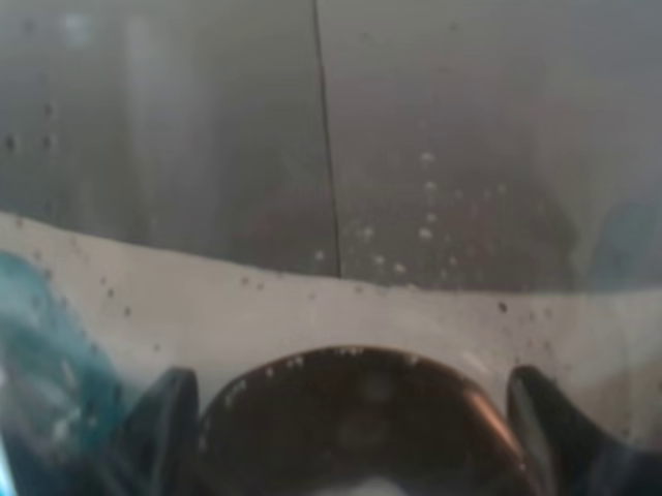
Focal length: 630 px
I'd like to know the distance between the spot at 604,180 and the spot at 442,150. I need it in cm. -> around 11.4 centimeters
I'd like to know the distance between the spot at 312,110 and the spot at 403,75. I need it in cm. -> around 7.2 centimeters
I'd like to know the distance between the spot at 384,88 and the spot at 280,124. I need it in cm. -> around 8.3 centimeters
